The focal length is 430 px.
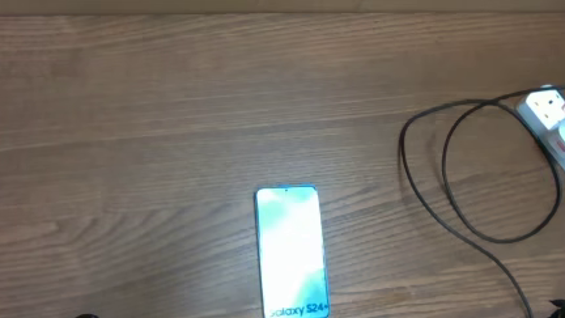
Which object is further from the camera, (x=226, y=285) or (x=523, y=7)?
(x=523, y=7)

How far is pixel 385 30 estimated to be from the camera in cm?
61.7

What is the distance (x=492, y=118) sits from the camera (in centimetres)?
60.1

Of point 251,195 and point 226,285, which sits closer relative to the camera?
point 226,285

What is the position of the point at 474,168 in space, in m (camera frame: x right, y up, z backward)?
(0.265, -0.013, -0.572)

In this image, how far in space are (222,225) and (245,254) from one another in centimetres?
4.2

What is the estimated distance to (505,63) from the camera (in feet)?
2.083

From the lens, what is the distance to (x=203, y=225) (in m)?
0.492

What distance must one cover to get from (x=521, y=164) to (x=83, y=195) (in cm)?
57.2

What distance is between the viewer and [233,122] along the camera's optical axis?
538 millimetres

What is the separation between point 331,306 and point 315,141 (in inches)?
8.04

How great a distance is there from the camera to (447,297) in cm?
51.0

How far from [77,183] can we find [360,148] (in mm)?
338

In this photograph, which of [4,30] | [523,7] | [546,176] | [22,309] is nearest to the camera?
[22,309]

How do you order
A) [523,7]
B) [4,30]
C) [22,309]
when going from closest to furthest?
[22,309] → [4,30] → [523,7]

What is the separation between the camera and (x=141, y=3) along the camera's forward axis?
0.549m

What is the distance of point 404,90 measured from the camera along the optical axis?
0.591 meters

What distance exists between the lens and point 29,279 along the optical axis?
1.473 feet

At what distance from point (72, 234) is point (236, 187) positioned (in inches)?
7.21

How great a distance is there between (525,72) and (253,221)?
1.560 feet

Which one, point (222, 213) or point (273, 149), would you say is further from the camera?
point (273, 149)

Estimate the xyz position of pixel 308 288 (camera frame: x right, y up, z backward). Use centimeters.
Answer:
(2.9, -14.9, -48.0)

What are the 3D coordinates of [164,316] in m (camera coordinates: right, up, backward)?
(-0.127, -0.169, -0.456)
